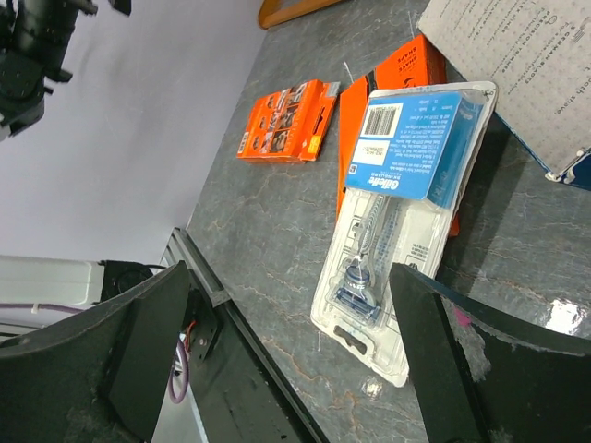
Query: Should someone behind the camera, looking the same way, grab the box at (530, 46) with their right or left hand to avoid reaching across their body?
Result: right
Query: Would the box at (530, 46) be cut away before the middle if you cropped the photo bit by bit from its right side?
Result: yes
